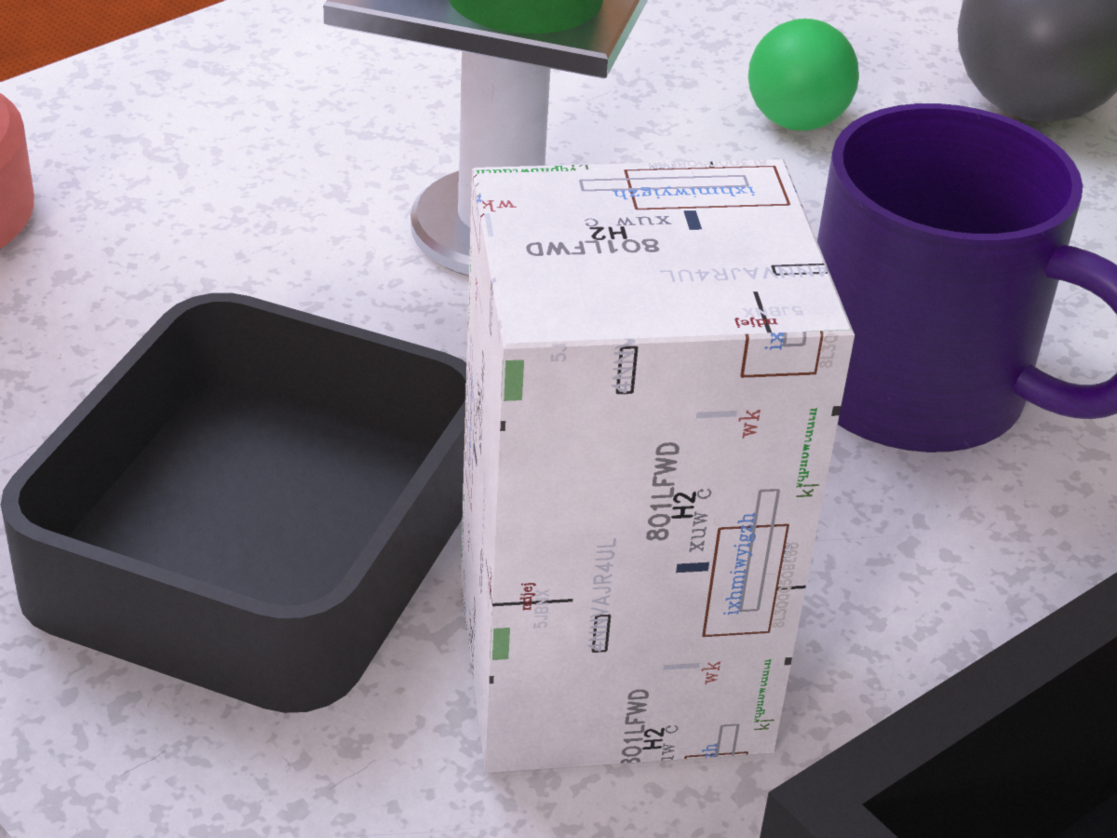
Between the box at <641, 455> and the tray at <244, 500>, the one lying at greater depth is the tray.
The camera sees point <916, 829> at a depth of 0.39 m.
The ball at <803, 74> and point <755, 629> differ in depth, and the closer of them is point <755, 629>.
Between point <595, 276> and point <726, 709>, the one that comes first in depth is point <595, 276>.
